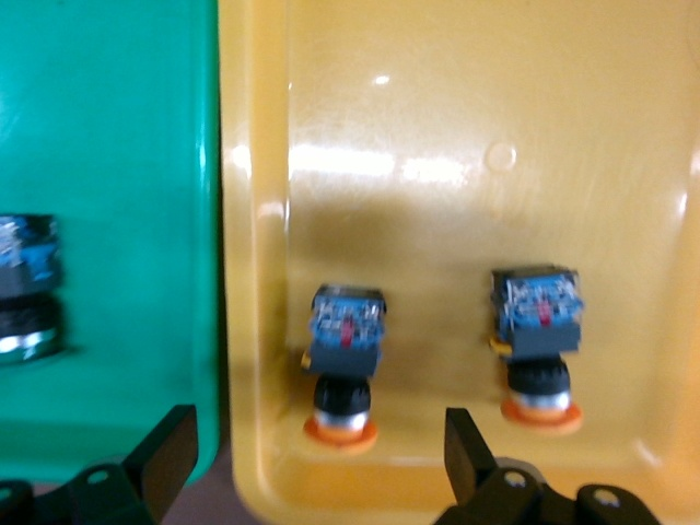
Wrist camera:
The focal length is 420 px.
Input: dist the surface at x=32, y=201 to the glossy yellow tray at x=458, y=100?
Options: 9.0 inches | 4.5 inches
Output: 9.0 inches
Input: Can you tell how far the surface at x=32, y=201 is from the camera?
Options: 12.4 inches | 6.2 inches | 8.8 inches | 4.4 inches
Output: 8.8 inches
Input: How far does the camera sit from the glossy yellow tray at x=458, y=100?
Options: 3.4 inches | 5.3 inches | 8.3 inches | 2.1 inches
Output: 8.3 inches
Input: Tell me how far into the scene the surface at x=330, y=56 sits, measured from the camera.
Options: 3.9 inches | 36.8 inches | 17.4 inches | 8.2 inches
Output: 8.2 inches
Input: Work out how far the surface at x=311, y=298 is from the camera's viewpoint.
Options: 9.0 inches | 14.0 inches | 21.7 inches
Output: 9.0 inches
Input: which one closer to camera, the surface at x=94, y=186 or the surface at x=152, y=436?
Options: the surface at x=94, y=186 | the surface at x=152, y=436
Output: the surface at x=152, y=436
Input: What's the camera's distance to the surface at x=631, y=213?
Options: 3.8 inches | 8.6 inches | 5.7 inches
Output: 8.6 inches
